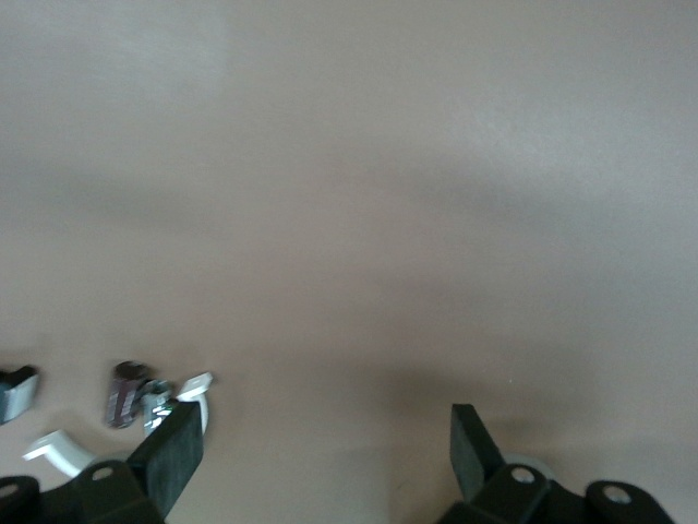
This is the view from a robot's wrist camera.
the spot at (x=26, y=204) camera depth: 35.9 cm
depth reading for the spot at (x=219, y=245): 38.7 cm
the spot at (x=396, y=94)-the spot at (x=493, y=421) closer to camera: the spot at (x=396, y=94)
